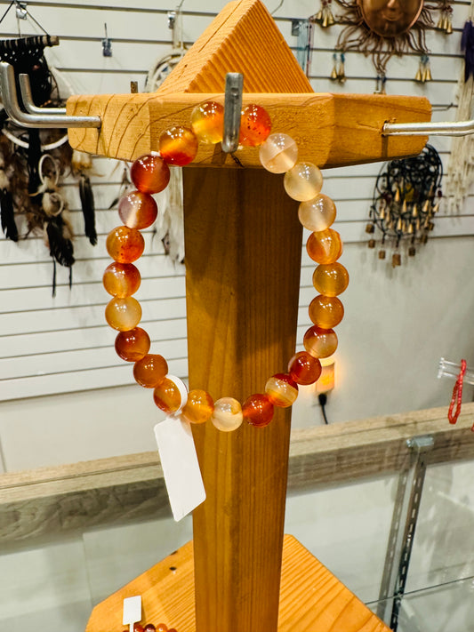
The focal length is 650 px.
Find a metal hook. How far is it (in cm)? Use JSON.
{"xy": [232, 111], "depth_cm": 12.8}
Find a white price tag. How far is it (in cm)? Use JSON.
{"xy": [180, 466], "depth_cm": 17.7}
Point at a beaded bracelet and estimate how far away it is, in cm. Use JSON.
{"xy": [132, 251], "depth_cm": 16.2}
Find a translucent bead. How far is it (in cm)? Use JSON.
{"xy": [208, 122], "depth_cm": 13.4}
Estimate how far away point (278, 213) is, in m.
0.165
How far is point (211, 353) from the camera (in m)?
0.178
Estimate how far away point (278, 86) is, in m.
0.160
